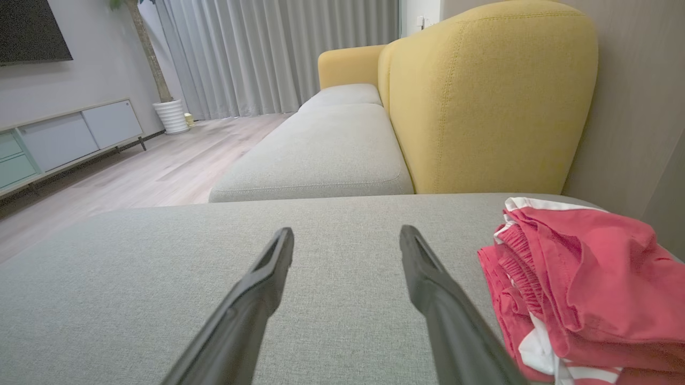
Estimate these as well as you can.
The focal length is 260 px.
What's the distance from my viewpoint to the spot at (105,108)?

~2.2 m.

Check whether the distance from the camera to the spot at (616,352) exceeds 0.4 m. Answer yes or no.

No.

Please identify which of the spot at (170,284) and the spot at (260,62) is nearest the camera.

The spot at (170,284).

Are the camera and the spot at (229,145) separated by more than 1 m? Answer yes or no.

Yes.

